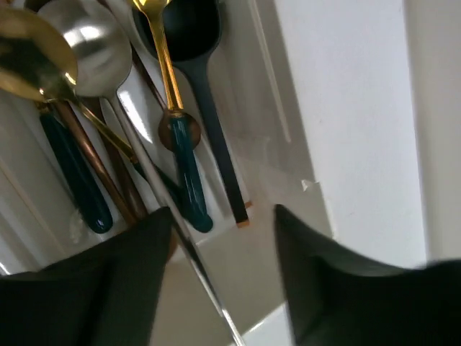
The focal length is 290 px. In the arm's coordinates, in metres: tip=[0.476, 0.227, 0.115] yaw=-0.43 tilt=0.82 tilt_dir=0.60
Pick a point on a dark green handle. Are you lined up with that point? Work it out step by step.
Dark green handle: pixel (90, 201)
Going straight down, the gripper lands at: (177, 185)
Gap right in the picture ≈ -0.059 m
Gap up in the picture ≈ -0.003 m
Picture right, in the arm's axes = (cos(yaw), sin(yaw)) = (cos(-0.43), sin(-0.43)) = (0.909, -0.417)
Picture up, in the arm's axes = (-sin(yaw), cos(yaw)) = (0.417, 0.909)
Move = gap right · picture right + gap up · picture up = -0.059 · (0.909, -0.417) + (-0.003) · (0.417, 0.909) = (-0.055, 0.022) m
Target = tip + move = (0.476, 0.227) + (-0.055, 0.022) = (0.421, 0.249) m
Distance to move = √((-0.055)² + 0.022²) = 0.059 m
Lined up (within 0.02 m)? 0.059 ≥ 0.02, so no
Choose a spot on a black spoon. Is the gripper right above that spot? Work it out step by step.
Black spoon: pixel (191, 21)
Going straight down, the gripper lands at: (177, 185)
Gap right in the picture ≈ -0.001 m
Gap up in the picture ≈ 0.101 m
Picture right, in the arm's axes = (cos(yaw), sin(yaw)) = (cos(-0.43), sin(-0.43)) = (0.909, -0.417)
Picture up, in the arm's axes = (-sin(yaw), cos(yaw)) = (0.417, 0.909)
Move = gap right · picture right + gap up · picture up = -0.001 · (0.909, -0.417) + 0.101 · (0.417, 0.909) = (0.041, 0.092) m
Target = tip + move = (0.476, 0.227) + (0.041, 0.092) = (0.517, 0.319) m
Distance to move = √(0.041² + 0.092²) = 0.101 m
Lined up (within 0.02 m)? 0.101 ≥ 0.02, so no
